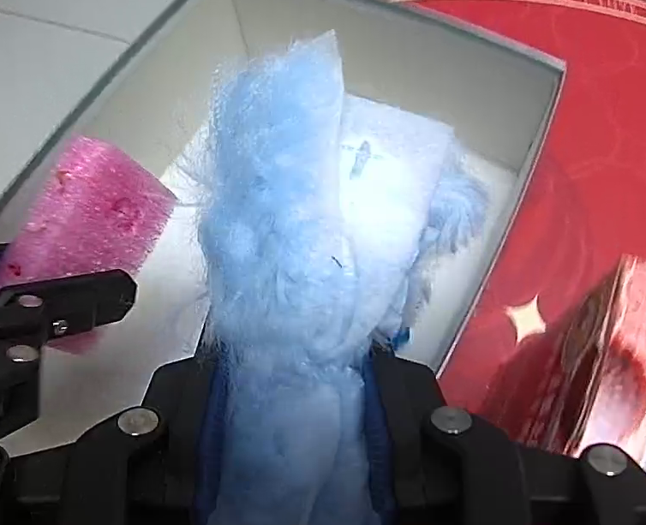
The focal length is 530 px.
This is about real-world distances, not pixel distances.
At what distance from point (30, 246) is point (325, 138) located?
0.349ft

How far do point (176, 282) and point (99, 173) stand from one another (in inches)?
5.28

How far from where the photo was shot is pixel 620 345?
0.116m

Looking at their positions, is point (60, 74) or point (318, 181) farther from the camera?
point (60, 74)

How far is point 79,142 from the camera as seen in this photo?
156 mm

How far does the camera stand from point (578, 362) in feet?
0.419

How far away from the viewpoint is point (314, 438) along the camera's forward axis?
91 mm

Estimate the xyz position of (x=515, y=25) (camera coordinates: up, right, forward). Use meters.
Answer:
(0.173, 0.148, 0.349)

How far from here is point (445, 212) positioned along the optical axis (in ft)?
0.342

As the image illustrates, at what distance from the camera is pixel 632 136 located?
30.6 centimetres

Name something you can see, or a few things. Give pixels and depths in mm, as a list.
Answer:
- light blue fluffy cloth (296, 246): 94 mm

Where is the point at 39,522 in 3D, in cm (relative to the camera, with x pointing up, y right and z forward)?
(-4.2, -4.2, 6.6)

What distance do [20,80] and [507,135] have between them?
3.525 feet

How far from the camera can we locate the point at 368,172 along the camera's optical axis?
0.100m

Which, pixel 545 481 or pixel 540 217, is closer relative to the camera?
pixel 545 481

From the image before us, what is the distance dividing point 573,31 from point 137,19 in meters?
0.941

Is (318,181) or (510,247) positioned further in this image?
(510,247)

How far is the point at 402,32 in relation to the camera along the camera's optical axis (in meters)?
0.247
